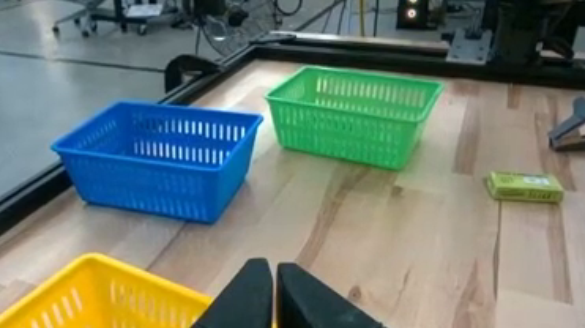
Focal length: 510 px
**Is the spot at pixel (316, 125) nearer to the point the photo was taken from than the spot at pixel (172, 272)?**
No

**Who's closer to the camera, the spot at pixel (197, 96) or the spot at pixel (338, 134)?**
The spot at pixel (338, 134)

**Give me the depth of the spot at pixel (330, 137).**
About 49.7 cm

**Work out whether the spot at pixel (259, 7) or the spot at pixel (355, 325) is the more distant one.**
The spot at pixel (259, 7)

